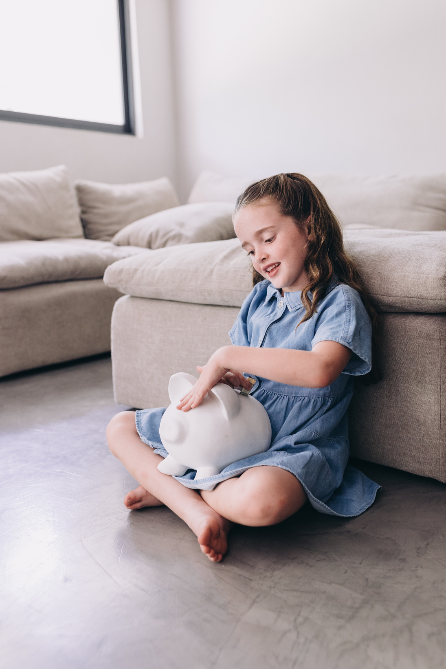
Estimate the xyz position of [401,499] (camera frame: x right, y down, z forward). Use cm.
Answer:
(33, 30, 95)

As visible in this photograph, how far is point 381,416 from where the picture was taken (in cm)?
101

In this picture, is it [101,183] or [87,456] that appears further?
[101,183]

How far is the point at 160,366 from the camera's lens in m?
1.36

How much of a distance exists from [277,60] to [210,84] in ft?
1.83

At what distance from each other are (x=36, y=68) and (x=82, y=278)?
1.62m

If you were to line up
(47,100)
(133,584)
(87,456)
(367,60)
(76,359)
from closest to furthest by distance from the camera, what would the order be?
(133,584), (87,456), (76,359), (367,60), (47,100)

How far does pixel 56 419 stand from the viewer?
4.70 ft

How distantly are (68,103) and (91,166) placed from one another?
1.26 feet

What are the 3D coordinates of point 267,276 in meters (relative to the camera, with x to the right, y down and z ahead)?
(0.08, -0.11, 0.95)

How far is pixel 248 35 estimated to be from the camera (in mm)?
2949

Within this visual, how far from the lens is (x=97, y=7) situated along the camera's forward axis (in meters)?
3.13

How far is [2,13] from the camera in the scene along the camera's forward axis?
271 centimetres

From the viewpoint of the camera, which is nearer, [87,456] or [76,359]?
[87,456]

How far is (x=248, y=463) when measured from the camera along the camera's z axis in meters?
0.84

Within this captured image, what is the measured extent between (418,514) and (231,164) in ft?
8.97

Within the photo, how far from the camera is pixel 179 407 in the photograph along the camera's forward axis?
0.85m

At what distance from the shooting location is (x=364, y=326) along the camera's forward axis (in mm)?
875

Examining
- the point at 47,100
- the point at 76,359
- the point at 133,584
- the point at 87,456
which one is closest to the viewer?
the point at 133,584

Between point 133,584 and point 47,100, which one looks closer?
point 133,584

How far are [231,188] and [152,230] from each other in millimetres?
610

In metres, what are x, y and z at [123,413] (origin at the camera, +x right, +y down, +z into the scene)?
(-0.21, 0.16, 1.07)

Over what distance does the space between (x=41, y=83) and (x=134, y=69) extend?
2.19 feet
